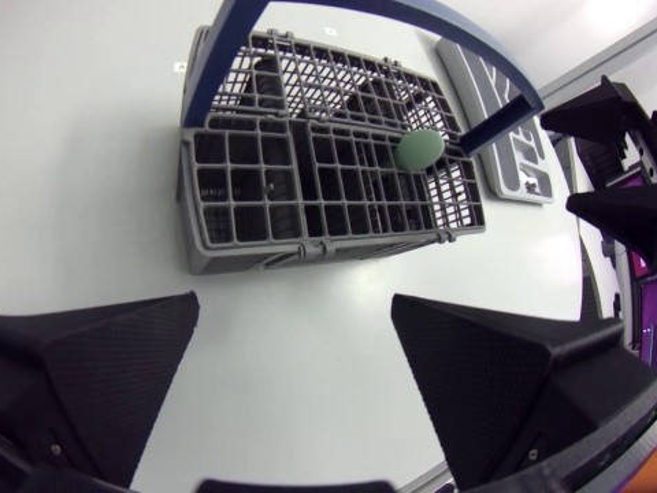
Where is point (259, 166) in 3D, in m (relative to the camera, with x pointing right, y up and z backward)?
(-0.034, 0.040, -0.148)

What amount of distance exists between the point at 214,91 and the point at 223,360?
20.2 cm

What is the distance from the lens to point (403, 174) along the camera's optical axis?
0.676 ft

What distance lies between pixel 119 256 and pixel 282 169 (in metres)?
0.159

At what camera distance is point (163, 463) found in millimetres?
185

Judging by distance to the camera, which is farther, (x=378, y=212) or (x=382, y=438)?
(x=382, y=438)

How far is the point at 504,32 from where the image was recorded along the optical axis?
70.3cm

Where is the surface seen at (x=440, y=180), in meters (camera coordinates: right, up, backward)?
(0.083, 0.047, -0.214)

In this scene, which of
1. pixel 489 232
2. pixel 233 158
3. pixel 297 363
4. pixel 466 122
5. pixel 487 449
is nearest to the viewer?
pixel 487 449

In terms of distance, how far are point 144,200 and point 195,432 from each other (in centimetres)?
19.9

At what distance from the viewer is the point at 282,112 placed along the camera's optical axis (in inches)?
6.25

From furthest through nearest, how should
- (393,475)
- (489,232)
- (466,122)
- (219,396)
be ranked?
(466,122) > (489,232) > (393,475) > (219,396)

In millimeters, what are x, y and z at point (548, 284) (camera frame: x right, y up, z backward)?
(464, -87, -531)

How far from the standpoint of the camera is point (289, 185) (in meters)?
0.159

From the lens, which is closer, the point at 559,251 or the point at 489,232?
the point at 489,232

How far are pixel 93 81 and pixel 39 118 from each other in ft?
0.226

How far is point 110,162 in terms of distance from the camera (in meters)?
0.212

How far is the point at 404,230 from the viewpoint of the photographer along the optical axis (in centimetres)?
18.9

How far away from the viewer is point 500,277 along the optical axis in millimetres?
433

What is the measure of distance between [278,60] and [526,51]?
3.745ft

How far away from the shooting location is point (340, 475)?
0.836ft

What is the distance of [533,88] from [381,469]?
0.370 m

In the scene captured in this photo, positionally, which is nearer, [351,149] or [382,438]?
[351,149]
